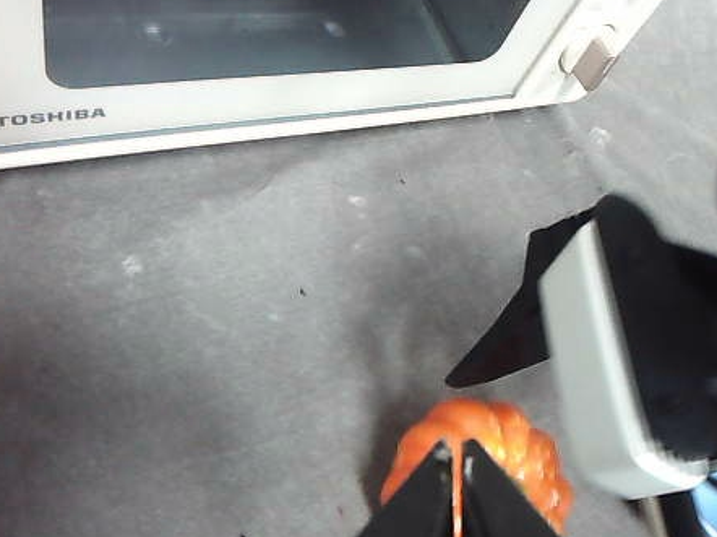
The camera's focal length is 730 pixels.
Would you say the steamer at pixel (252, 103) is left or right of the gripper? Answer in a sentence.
In this image, the steamer at pixel (252, 103) sits on the gripper's left.
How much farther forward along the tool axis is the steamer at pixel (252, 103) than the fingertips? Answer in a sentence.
Projected onto the approach axis, the distance from the fingertips to the steamer at pixel (252, 103) comes to 10.2 in.
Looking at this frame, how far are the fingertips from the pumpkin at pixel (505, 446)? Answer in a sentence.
The separation between the fingertips and the pumpkin at pixel (505, 446) measures 7.9 in.
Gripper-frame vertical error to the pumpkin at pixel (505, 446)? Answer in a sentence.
In the tool frame, the vertical correction needed to align with the pumpkin at pixel (505, 446) is 4.2 in down.
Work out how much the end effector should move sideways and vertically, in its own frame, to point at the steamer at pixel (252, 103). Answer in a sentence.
In the end effector's frame, pointing the fingers straight at the steamer at pixel (252, 103) calls for a shift of 4.0 in left and 1.2 in up.
